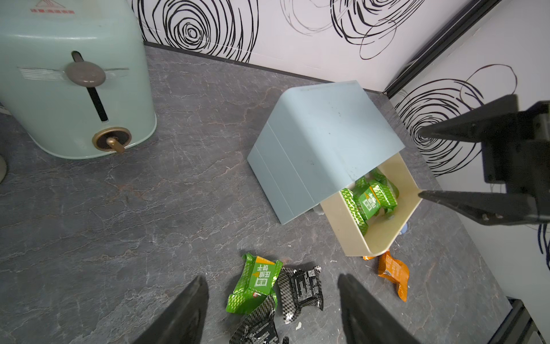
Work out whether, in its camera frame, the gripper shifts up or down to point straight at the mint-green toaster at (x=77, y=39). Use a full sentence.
In the gripper's camera frame, the direction toward the mint-green toaster at (x=77, y=39) is up.
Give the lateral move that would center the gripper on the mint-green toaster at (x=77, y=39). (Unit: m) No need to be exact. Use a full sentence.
Measured sideways from the fingers, the position of the mint-green toaster at (x=77, y=39) is 0.16 m left.
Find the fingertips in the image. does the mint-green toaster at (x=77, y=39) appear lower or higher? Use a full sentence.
The mint-green toaster at (x=77, y=39) is higher in the image.
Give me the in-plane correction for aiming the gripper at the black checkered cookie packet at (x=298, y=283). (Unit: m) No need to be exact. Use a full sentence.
You point straight at the black checkered cookie packet at (x=298, y=283) after moving 0.04 m right and 0.18 m down.
